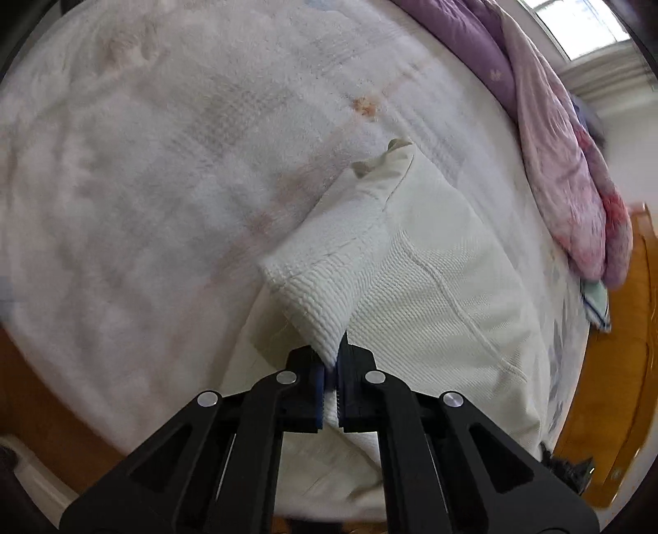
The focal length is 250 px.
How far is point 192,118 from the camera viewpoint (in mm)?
178

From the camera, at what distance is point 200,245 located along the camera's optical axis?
211 millimetres

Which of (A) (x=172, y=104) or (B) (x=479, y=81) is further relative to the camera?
(B) (x=479, y=81)

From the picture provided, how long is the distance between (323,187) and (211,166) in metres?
0.113

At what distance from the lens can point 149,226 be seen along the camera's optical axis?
18.7cm

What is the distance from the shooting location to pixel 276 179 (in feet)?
0.765

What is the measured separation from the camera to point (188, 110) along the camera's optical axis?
17.5cm

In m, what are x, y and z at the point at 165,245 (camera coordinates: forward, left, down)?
(0.196, 0.151, -0.017)

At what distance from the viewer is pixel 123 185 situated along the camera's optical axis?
0.157 meters

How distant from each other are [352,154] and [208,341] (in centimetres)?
24.6

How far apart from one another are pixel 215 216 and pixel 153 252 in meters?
0.070

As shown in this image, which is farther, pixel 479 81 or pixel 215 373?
pixel 479 81

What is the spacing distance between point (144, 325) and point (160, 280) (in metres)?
0.047

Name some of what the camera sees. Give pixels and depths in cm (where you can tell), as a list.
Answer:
- large white waffle-knit garment (431, 288)
- fleece blanket (164, 164): 17.2 cm

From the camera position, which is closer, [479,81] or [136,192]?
[136,192]

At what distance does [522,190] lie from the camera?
1.361 feet

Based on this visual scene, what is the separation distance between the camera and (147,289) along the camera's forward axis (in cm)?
19.0

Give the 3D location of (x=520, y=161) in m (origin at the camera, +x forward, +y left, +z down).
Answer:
(0.426, -0.446, -0.240)
